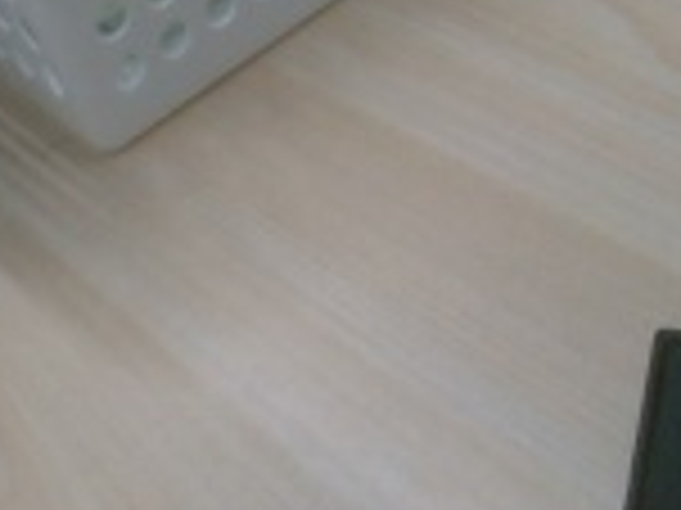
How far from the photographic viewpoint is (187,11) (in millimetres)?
245

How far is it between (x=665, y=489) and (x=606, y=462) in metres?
0.089

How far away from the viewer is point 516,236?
0.723 ft

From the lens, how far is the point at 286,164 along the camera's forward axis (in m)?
0.245

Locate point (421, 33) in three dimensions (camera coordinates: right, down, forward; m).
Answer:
(0.020, -0.058, 0.271)

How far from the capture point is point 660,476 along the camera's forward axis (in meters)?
0.097

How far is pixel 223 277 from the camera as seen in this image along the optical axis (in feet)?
0.732

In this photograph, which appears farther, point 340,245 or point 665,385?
point 340,245

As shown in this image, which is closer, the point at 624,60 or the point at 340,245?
the point at 340,245

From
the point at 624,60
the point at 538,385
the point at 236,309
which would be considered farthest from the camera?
the point at 624,60

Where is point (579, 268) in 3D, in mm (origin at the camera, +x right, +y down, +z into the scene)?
(48, 3, 213)

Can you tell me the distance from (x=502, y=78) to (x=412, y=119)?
25 mm

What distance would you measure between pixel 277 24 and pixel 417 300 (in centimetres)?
9.8

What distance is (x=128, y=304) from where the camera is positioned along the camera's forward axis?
0.725ft

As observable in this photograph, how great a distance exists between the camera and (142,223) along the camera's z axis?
238mm

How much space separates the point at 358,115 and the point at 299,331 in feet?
0.223

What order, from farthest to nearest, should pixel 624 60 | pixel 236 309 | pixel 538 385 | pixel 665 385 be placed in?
pixel 624 60
pixel 236 309
pixel 538 385
pixel 665 385

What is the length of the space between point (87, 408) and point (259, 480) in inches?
1.67

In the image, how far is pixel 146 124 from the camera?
0.255m

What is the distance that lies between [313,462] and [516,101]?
10.8 centimetres

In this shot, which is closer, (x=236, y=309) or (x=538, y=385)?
(x=538, y=385)

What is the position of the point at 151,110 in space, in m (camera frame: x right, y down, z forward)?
(-0.050, -0.038, 0.253)

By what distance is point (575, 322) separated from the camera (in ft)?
0.669
